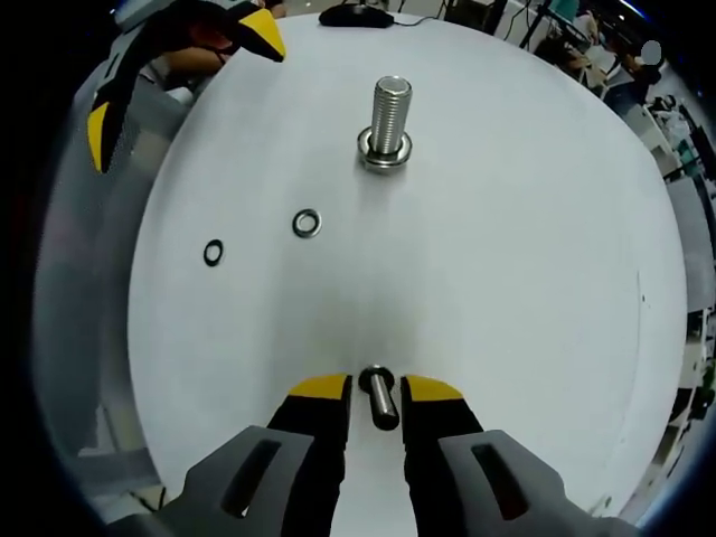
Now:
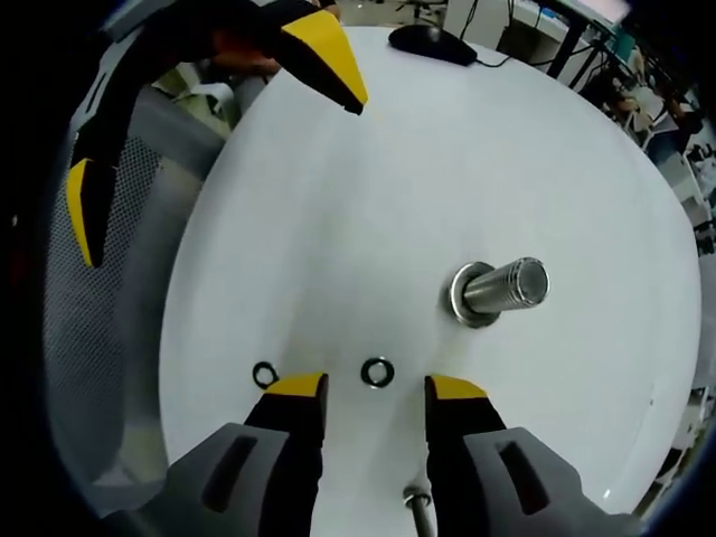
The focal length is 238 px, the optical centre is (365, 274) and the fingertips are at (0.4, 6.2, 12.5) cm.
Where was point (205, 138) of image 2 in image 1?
[173, 108]
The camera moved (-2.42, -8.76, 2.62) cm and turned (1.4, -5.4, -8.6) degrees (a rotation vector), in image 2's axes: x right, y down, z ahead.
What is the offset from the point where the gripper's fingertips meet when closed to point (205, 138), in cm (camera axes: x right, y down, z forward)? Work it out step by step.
Match in image 1: (173, 108)
Lens distortion: too large to triangulate
Depth: about 15.4 cm
Right of the camera: about -14.7 cm
Down from the camera: about -12.4 cm
Offset = (right, down, depth) - fingertips = (-14.7, -12.4, 15.4) - (0.4, 6.2, 12.5) = (-15.1, -18.6, 2.9) cm
Would closing now pinch that exact spot? no
